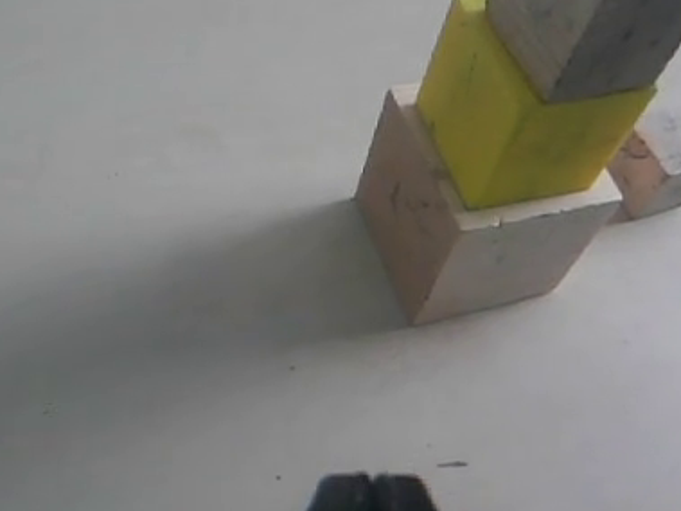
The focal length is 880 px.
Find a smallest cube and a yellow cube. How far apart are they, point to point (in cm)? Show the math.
Smallest cube: pixel (667, 157), depth ≈ 45.4 cm
Yellow cube: pixel (511, 148), depth ≈ 32.8 cm
Difference in the image plane ≈ 10.1 cm
Depth difference = 45.4 − 32.8 = 12.6 cm
Distance = √(difference in the image plane² + depth difference²) = √(10.1² + 12.6²) = 16.1 cm
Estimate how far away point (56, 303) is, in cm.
38.7
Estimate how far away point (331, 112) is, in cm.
47.7
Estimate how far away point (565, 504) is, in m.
0.388
